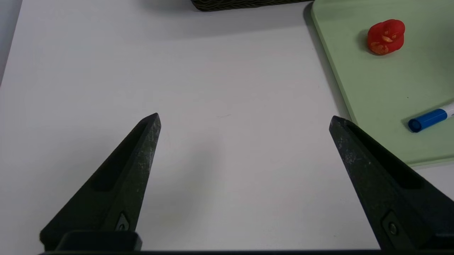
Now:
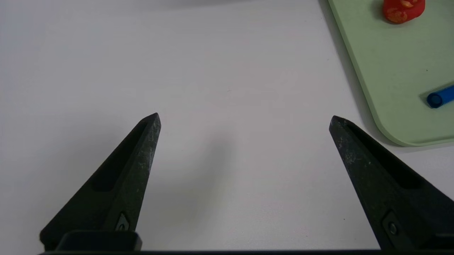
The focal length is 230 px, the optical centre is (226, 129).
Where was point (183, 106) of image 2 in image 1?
[186, 129]
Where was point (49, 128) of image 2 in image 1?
[60, 148]
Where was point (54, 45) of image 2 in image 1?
[67, 70]
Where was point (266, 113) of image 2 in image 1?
[262, 136]
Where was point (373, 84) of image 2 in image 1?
[359, 109]
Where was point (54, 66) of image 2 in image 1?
[66, 90]
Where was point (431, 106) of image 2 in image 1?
[412, 130]
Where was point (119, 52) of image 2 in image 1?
[127, 78]
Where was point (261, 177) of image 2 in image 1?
[258, 196]
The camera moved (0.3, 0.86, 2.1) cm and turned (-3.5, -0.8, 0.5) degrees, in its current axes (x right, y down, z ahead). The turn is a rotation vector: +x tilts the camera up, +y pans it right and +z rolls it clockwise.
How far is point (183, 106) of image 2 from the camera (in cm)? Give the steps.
Match in image 1: (186, 129)
Lens distortion: small
With the camera's turn undone = (186, 129) rotated by (3.5, 0.8, -0.5) degrees = (189, 115)
Disparity in y = 115 - 106 = 9 px, too small to triangulate
Depth by eye ≈ 24.8 cm
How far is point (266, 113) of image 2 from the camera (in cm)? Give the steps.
Match in image 1: (262, 136)
Lens distortion: small
With the camera's turn undone = (262, 136) rotated by (3.5, 0.8, -0.5) degrees = (265, 122)
Disparity in y = 122 - 113 = 9 px, too small to triangulate
Depth by eye ≈ 24.6 cm
